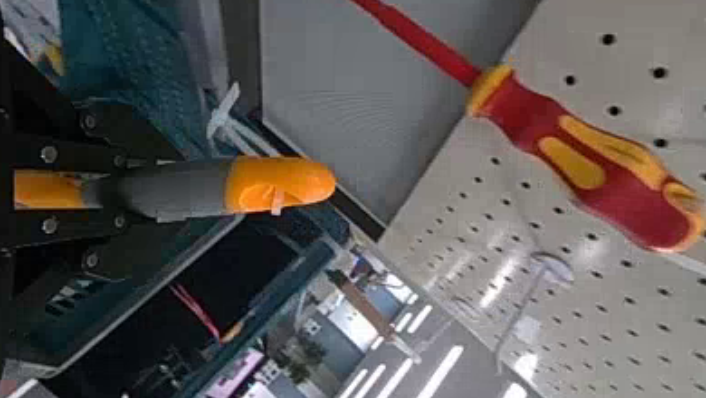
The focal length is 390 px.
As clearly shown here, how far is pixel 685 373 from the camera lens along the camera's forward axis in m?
0.311

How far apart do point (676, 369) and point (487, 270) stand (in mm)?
159

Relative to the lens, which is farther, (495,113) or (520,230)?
(520,230)

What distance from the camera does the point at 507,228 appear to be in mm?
339

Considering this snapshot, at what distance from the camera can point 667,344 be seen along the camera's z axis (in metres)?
0.304

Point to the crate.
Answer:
[131,47]

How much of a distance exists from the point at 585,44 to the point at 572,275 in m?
0.193

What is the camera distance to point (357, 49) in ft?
1.192

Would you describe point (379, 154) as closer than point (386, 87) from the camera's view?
No

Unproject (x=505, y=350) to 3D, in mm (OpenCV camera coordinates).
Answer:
(189, 187, 488)

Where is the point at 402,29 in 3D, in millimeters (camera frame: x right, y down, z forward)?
(22, -76, 176)

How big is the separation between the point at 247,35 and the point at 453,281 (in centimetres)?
37.8

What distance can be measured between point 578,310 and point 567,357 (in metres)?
0.091

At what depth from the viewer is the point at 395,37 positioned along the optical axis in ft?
1.065

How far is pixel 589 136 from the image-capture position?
0.495 ft

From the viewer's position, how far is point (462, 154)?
0.319m

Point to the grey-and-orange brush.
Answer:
(230,187)

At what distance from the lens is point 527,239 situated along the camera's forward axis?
13.08 inches
